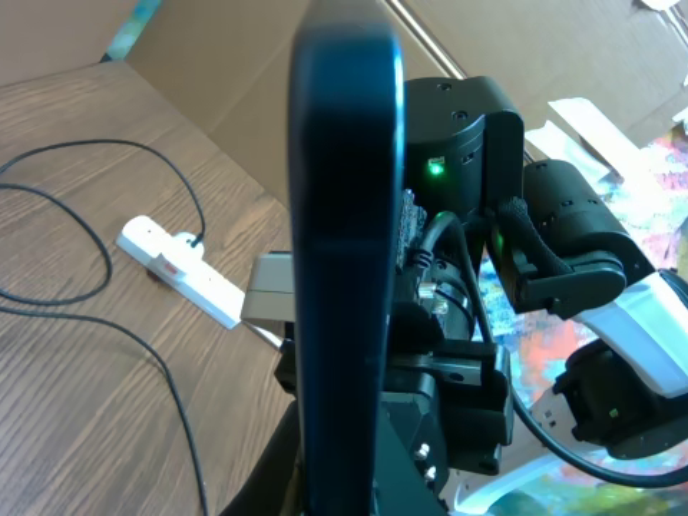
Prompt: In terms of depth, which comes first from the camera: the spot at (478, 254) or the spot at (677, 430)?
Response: The spot at (478, 254), it seems.

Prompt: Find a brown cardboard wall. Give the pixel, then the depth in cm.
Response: (254, 86), 91.5 centimeters

